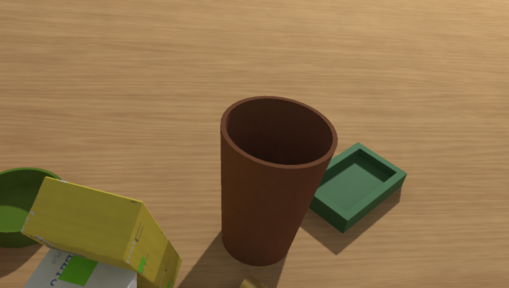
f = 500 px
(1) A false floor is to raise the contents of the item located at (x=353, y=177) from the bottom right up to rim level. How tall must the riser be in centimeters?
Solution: 0.8
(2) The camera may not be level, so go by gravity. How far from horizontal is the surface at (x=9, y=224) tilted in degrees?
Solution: 0
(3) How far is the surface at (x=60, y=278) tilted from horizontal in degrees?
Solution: 0
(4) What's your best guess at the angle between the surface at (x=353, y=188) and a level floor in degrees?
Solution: 0
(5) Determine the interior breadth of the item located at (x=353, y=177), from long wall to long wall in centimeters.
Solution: 3.9
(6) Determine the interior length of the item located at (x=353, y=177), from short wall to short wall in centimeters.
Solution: 7.4
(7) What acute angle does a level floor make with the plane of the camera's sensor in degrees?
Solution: 52
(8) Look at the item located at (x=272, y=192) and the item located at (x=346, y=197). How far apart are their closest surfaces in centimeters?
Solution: 2.9
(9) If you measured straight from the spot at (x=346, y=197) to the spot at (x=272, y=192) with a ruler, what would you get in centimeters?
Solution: 13.1
